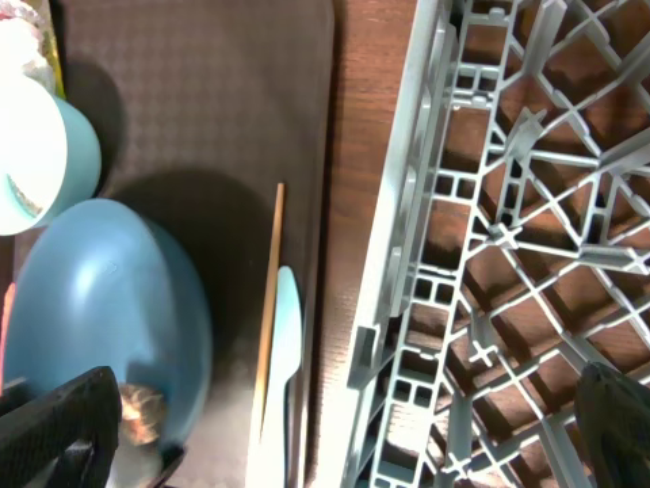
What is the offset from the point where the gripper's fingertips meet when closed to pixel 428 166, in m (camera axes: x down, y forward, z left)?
(-0.077, 0.145, -0.052)

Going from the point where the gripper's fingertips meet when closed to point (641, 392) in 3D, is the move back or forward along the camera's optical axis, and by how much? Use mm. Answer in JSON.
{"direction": "back", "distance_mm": 26}

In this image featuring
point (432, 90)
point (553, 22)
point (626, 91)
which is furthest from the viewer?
point (626, 91)

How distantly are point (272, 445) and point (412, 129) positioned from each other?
24.3 cm

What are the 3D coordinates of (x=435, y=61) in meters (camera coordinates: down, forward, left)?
(-0.094, 0.222, -0.057)

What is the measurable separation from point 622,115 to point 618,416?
24.2 cm

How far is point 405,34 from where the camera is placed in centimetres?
29.4

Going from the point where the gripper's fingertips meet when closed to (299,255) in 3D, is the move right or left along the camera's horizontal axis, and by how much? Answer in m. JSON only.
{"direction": "left", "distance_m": 0.023}

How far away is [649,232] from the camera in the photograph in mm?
238

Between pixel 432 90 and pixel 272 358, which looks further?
pixel 272 358

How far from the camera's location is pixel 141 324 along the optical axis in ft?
1.087

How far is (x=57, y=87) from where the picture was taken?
37.0 cm

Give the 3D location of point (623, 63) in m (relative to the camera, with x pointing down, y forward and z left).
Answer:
(-0.100, 0.231, -0.166)

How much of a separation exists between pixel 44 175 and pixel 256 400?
25.1 cm

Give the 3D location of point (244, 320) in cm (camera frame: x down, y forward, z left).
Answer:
(5.6, 32.9, 5.9)

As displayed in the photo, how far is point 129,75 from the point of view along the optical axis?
36.2 centimetres

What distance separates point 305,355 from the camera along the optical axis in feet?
1.013

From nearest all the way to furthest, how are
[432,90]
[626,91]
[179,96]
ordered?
[432,90], [626,91], [179,96]

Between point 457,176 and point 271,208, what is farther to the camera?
point 271,208

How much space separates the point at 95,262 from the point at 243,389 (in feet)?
0.476

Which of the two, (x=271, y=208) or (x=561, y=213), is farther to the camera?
(x=271, y=208)

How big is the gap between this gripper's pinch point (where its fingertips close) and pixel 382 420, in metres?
0.207

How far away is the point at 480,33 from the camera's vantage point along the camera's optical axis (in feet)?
0.890

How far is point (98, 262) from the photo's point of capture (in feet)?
1.104

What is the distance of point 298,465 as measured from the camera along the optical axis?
315mm

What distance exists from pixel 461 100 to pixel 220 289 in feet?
0.705

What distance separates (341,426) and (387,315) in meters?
0.059
